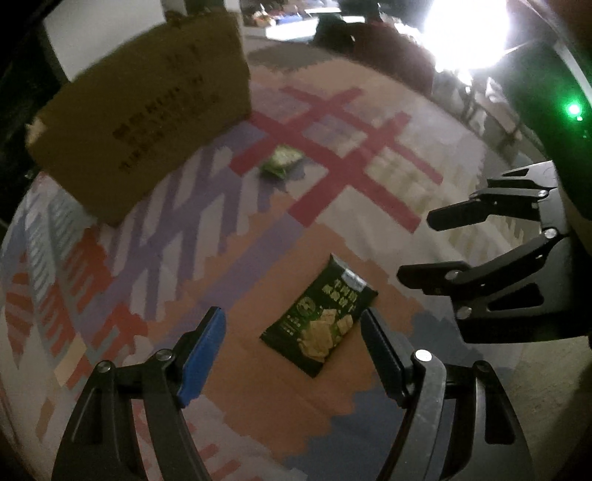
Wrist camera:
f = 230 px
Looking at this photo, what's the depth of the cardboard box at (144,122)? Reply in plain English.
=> The cardboard box at (144,122) is at a depth of 15.3 centimetres.
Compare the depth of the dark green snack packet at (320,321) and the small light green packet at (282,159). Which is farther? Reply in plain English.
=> Seen from the camera, of the dark green snack packet at (320,321) and the small light green packet at (282,159) the further one is the small light green packet.
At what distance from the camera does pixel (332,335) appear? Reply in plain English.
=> From the viewpoint of this photo, pixel (332,335) is 16.1 centimetres away.
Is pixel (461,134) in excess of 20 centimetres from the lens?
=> yep
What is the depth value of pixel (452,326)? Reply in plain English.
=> The distance between the lens and pixel (452,326) is 17.1 centimetres.
